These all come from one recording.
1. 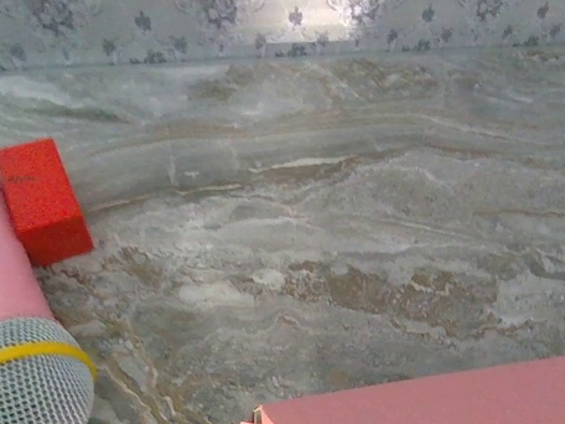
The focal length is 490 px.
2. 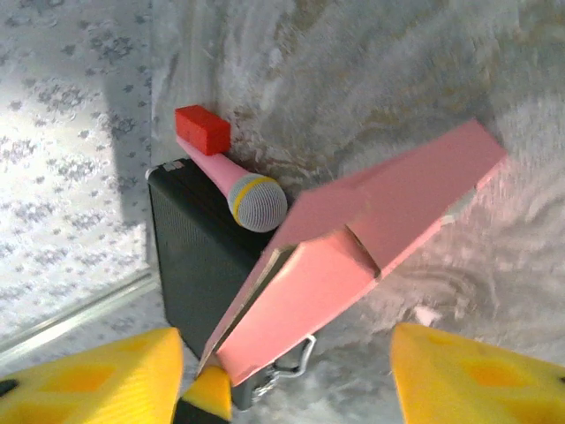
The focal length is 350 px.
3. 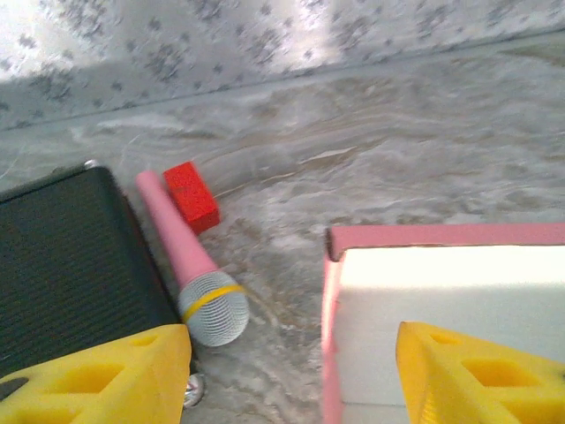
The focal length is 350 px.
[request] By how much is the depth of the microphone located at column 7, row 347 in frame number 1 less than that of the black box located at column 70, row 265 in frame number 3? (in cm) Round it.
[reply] 6 cm
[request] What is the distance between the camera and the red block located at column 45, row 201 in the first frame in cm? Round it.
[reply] around 24 cm
